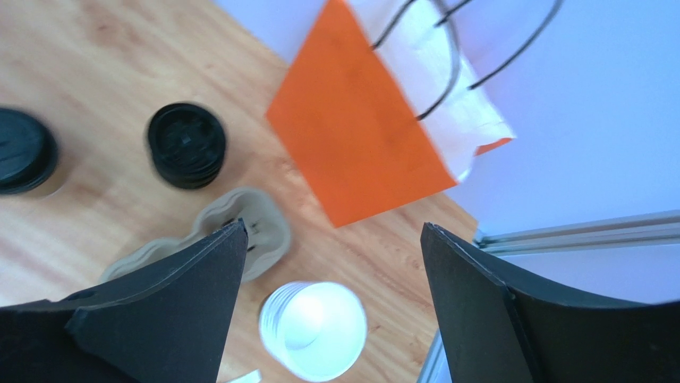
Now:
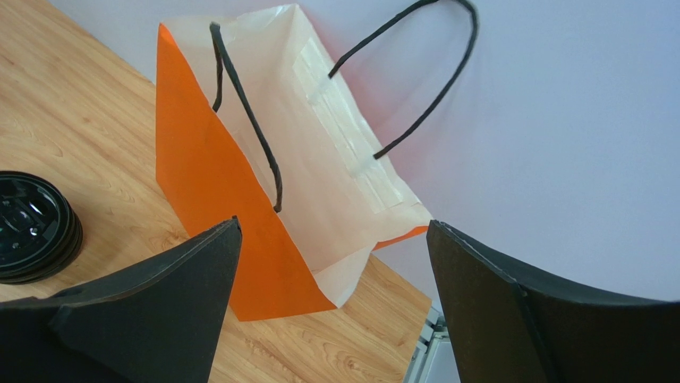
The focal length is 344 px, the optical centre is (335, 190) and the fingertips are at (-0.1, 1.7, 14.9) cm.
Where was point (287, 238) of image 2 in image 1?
[425, 140]
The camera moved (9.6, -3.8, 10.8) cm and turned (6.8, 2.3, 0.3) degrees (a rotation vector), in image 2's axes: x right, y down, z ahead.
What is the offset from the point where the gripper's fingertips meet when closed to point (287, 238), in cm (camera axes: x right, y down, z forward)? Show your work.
Match in image 1: (425, 140)
Lens distortion: small
Corrected for the turn = (425, 140) rotated by (-6.8, -2.3, -0.3) degrees = (409, 181)
Parallax in x = 409 − 287 = 122 px
Pixels from centre = 409 − 335 = 74 px
Depth = (focal length × move right − pixels from centre × move ahead) / parallax = (344 × 9.6 − 74 × 10.8) / 122 = (3302.4 − 799.2) / 122 = 2503.2 / 122 = 20.5 cm
Right of the camera = (x − centre x) × depth / focal length = (287 − 335) × 20.5 / 344 = -2.9 cm
Down from the camera = (y − centre y) × depth / focal length = (238 − 190) × 20.5 / 344 = 2.9 cm
From the fingertips = (right, down, depth) − fingertips = (-2.9, 2.9, 20.5) − (-0.1, 1.7, 14.9) = (-2.8, 1.2, 5.6) cm
Would closing now pinch that exact spot? no
